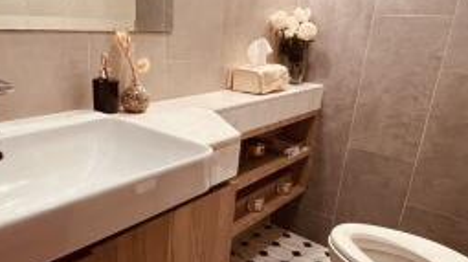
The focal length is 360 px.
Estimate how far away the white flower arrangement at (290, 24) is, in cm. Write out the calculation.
Edges: (268, 24), (316, 24)
Real size ~ 22.2 cm
Size in pixels = 316 - 268 = 48 px
Distance = focal length * real size / size in pixels = 360 * 22.2 / 48 = 166.5 cm
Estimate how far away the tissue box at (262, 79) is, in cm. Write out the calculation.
Edges: (229, 80), (289, 78)
Real size ~ 25.5 cm
Size in pixels = sqrt((289 - 229)**2 + (80 - 78)**2) = 60 px
Distance = focal length * real size / size in pixels = 360 * 25.5 / 60 = 153.0 cm
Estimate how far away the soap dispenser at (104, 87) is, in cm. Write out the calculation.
Edges: (105, 54), (105, 113)
Real size ~ 17.8 cm
Size in pixels = 113 - 54 = 59 px
Distance = focal length * real size / size in pixels = 360 * 17.8 / 59 = 108.6 cm
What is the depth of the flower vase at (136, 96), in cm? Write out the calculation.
Edges: (134, 83), (134, 114)
Real size ~ 9.7 cm
Size in pixels = 114 - 83 = 31 px
Distance = focal length * real size / size in pixels = 360 * 9.7 / 31 = 112.6 cm
